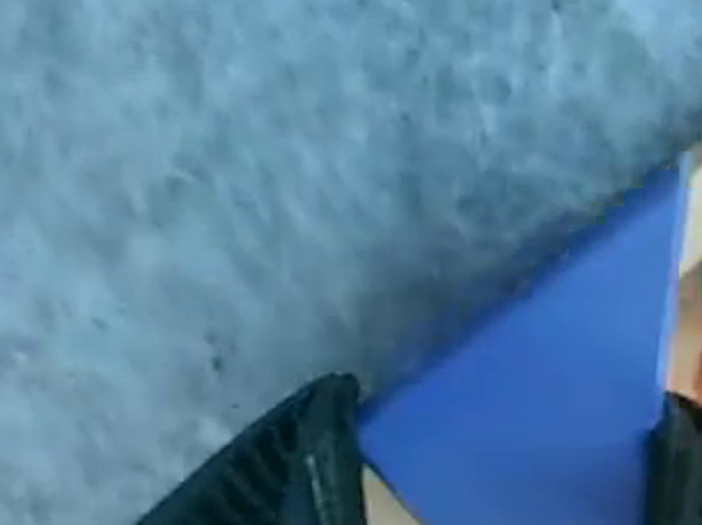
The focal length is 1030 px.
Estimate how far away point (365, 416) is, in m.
0.117
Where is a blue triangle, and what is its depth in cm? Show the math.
Position in the image: (512, 443)
Opposite edges: (370, 413), (645, 448)
Size in the image = sqrt((645 - 370)**2 + (448 - 413)**2) = 277 px
Actual size ~ 3.1 cm
Depth = focal length * actual size / size in the image = 1030 * 3.1 / 277 = 11.5 cm
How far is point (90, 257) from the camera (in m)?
0.131
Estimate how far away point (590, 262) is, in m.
0.110
